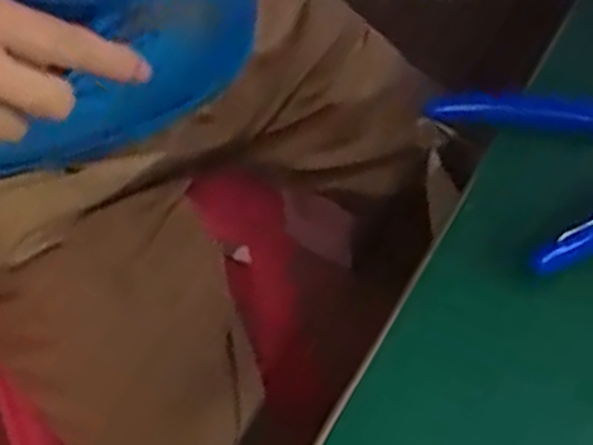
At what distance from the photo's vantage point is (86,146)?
23.19 inches

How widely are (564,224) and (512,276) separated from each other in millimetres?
26

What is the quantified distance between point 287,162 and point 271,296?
15.3 cm

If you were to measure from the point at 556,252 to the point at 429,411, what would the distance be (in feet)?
0.254

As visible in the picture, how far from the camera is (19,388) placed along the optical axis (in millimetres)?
618

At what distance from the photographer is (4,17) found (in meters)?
0.427

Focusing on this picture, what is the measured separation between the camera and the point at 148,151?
2.001 ft

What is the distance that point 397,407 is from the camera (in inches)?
10.69

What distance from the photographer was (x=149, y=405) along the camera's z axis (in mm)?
616

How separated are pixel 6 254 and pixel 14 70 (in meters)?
0.191

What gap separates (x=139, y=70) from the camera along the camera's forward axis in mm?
463

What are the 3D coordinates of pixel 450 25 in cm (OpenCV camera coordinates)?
(13.5, -17.0, 79.8)

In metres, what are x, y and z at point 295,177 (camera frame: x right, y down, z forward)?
(0.000, -0.037, 0.773)

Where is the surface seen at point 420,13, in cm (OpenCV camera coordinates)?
(11.1, -18.4, 81.6)

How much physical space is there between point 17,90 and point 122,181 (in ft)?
0.576

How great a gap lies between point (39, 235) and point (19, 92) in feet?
0.569

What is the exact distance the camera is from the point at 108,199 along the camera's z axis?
61.2 cm

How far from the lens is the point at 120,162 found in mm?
598
